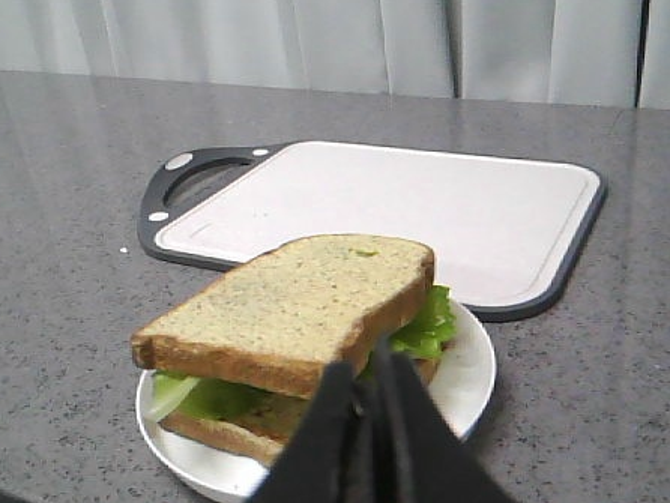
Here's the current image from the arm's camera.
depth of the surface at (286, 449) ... 8.8 cm
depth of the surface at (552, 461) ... 34.0 cm
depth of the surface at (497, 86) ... 81.9 cm
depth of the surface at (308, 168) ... 67.1 cm
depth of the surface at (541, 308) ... 44.2 cm
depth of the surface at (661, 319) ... 42.8 cm
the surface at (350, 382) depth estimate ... 10.4 cm
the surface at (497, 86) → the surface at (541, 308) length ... 44.0 cm
